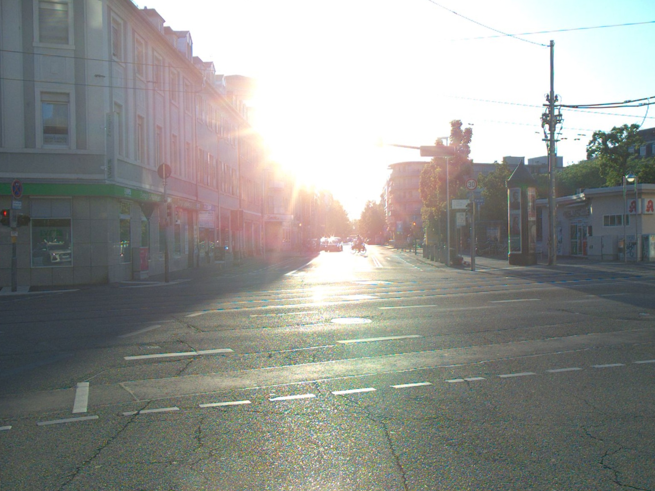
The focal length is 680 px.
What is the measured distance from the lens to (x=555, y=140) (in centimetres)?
3475

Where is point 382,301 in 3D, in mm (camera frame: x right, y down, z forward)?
(1290, 1273, 16240)

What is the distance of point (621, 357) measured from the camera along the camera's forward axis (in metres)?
8.80

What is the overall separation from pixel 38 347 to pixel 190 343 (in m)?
2.21

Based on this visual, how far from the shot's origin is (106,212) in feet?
88.3

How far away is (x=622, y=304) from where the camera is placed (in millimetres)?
15150

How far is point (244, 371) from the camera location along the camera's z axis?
323 inches

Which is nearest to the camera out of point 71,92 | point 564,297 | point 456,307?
point 456,307

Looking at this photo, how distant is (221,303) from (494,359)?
9627 mm

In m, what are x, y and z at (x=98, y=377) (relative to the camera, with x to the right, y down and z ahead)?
(-2.64, 1.45, 7.99)

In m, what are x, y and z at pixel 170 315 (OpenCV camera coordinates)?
(-3.26, 1.38, 14.37)

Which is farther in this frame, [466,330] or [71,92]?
[71,92]

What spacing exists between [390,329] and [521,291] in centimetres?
790

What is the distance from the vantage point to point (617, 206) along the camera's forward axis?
1533 inches

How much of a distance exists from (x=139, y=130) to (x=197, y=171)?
993 cm

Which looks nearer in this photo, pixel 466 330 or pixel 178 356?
pixel 178 356

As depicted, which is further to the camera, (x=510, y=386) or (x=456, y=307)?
(x=456, y=307)

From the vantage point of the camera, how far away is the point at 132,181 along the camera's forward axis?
99.1ft

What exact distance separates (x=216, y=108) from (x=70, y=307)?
33.4m

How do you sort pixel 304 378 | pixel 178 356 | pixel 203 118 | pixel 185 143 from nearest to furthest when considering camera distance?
pixel 304 378, pixel 178 356, pixel 185 143, pixel 203 118

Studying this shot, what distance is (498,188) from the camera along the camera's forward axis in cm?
5940

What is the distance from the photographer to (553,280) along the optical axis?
2235cm

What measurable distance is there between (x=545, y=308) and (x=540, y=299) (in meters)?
1.85
